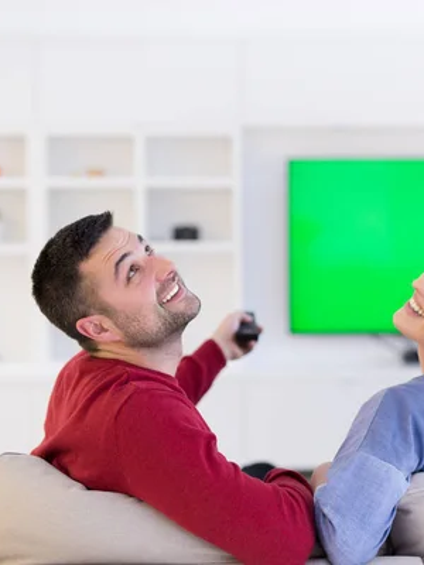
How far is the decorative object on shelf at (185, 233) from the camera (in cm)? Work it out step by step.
Edge pixels: (172, 232), (199, 232)
Actual span ≈ 14.5 cm
Span in the image = 199 − 172 = 27 px
Focal length ≈ 1060 px
Distance from the camera = focal length × actual span / span in the image = 1060 × 14.5 / 27 = 569.3 cm
